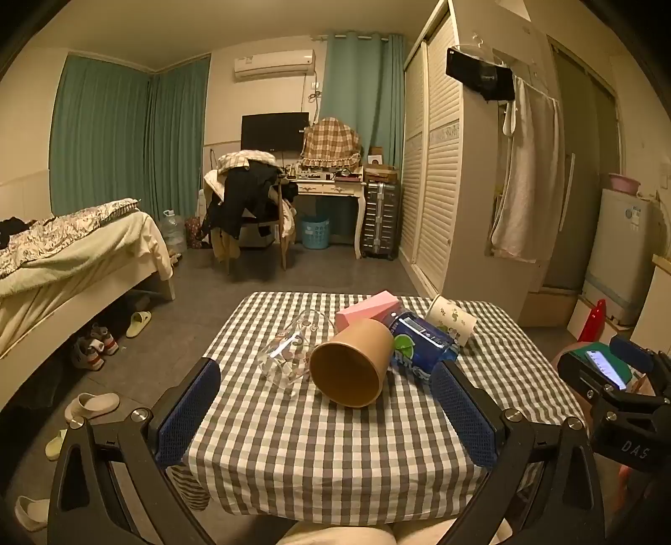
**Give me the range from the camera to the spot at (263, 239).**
2.33 metres.

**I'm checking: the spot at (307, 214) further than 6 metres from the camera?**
No.

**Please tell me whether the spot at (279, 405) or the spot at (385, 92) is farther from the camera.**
The spot at (385, 92).

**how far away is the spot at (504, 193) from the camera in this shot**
0.98 metres.

